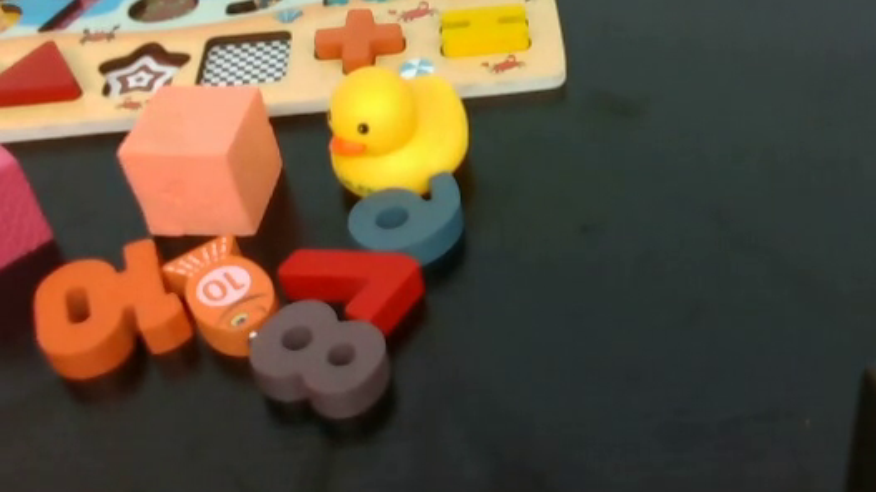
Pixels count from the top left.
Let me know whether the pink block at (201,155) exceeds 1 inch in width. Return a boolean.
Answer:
True
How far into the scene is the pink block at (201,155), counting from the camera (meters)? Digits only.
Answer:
0.282
